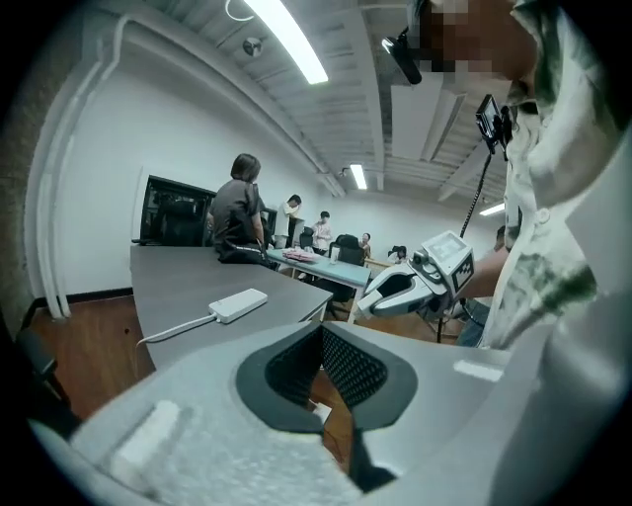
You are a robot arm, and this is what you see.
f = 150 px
The estimated depth of the power strip @ (x=237, y=304) from the camera is 0.43 meters.
Taking depth into account, point (x=423, y=127) and the power strip @ (x=237, y=304) are 2.35 meters apart.
The estimated depth of point (x=423, y=127) from the camera is 1.22 meters.
The direct distance between point (x=447, y=300) and point (x=268, y=150) works out to 3.12 meters.
Comparing point (x=379, y=236) with point (x=354, y=286), the nearer to the camera is point (x=354, y=286).
